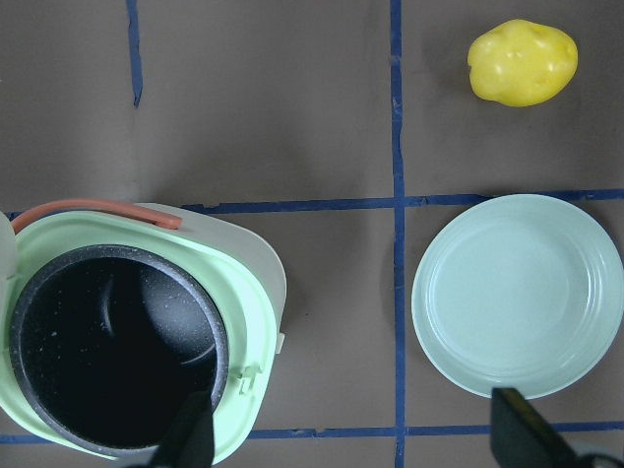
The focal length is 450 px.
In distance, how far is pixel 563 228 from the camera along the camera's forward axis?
0.413 m

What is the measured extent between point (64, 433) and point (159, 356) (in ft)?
0.404

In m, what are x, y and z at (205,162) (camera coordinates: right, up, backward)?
(-0.101, 0.068, -0.433)

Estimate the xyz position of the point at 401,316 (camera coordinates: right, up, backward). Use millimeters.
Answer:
(88, -81, -447)

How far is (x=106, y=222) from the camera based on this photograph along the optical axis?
0.921 feet

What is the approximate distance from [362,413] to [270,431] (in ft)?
0.319

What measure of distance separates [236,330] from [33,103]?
12.91 inches

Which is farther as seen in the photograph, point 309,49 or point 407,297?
point 407,297

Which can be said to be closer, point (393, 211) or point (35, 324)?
point (35, 324)

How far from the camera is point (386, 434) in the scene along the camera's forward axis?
466 mm

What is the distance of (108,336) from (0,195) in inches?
7.60

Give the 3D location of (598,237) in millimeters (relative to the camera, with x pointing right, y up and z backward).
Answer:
(260, -4, -408)

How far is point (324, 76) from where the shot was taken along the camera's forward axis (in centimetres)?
41.7

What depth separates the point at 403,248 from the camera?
437 mm

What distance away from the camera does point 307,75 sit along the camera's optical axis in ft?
1.371

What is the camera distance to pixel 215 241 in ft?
0.999

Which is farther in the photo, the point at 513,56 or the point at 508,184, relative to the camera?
the point at 508,184

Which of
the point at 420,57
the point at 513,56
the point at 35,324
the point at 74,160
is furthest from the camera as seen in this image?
the point at 74,160

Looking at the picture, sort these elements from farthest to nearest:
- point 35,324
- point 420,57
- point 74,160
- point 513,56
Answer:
point 74,160 > point 420,57 > point 513,56 > point 35,324

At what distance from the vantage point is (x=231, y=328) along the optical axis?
0.267 m

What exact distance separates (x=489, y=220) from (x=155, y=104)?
32.9 centimetres

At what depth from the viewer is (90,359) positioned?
344 millimetres

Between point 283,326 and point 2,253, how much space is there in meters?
0.255
